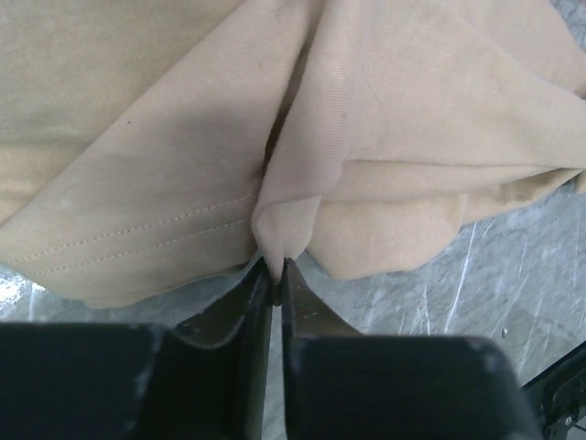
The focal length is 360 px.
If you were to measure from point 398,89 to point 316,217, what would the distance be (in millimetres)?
66

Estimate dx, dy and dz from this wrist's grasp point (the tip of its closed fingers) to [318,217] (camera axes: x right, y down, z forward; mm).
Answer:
(18, -20, 22)

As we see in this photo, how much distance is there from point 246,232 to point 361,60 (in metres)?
0.08

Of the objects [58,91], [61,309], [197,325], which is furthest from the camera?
[61,309]

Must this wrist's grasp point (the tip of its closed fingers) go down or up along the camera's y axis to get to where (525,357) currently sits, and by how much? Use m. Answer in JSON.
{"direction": "down", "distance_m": 0.108}

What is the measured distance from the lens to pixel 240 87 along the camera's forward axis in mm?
117

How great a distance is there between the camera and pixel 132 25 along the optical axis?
4.42 inches

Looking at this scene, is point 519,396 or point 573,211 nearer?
point 519,396

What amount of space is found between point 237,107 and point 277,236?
0.165 feet

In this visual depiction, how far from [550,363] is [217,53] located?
426 mm

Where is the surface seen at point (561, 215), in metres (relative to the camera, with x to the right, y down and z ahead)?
(0.242, -0.006, 0.318)

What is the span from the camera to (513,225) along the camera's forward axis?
28.3 cm

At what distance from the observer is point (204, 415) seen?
0.05 m

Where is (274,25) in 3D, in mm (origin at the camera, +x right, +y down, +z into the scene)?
(-6, -65, 117)

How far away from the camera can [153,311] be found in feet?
0.52

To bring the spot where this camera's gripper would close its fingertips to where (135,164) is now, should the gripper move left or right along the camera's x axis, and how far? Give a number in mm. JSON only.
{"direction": "left", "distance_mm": 45}

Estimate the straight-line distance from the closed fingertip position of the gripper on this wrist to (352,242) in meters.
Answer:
0.05

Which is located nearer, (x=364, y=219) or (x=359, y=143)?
(x=359, y=143)

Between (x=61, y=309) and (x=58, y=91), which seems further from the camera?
(x=61, y=309)

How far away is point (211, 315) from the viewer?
0.282 ft

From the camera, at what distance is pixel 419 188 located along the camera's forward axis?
17.4 cm

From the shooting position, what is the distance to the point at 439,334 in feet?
0.85

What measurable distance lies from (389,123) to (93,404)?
143mm

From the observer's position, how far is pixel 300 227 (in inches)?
5.89

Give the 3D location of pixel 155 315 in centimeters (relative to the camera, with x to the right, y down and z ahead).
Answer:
(-6.0, 4.1, 15.8)

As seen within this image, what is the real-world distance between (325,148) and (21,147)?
102 mm

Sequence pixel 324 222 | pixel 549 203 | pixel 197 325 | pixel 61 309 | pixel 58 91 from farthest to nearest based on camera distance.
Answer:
pixel 549 203
pixel 324 222
pixel 61 309
pixel 58 91
pixel 197 325
